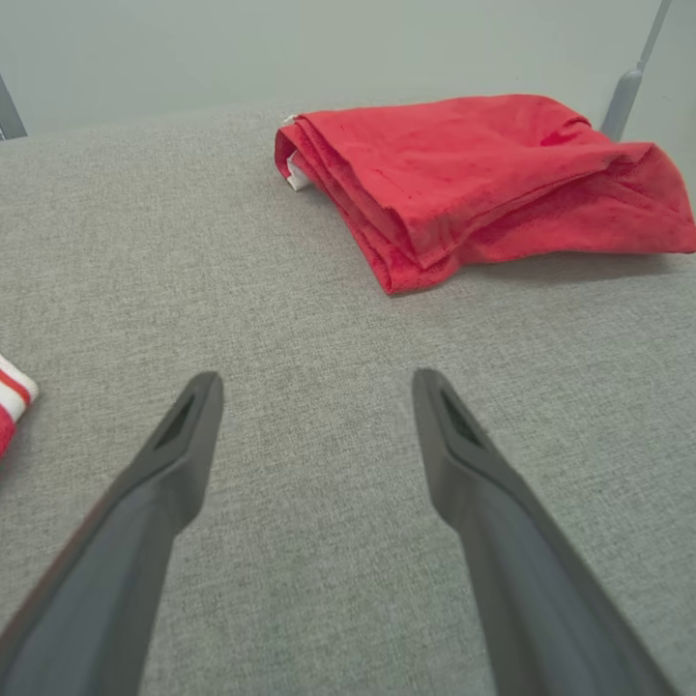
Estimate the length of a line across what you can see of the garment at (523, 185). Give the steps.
Real size ≈ 15.2 cm
Edge pixels: (335, 204), (677, 170)
Apparent size = √((677 − 335)² + (204 − 170)²) = 344 px
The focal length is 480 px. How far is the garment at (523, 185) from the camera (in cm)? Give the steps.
Depth = focal length × real size / apparent size = 480 × 15.2 / 344 = 21.2 cm
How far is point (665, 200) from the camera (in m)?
0.206
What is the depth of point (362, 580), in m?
0.140
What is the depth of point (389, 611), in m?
0.135
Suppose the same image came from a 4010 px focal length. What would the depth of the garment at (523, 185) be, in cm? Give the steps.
Depth = focal length × real size / apparent size = 4010 × 15.2 / 344 = 177.2 cm
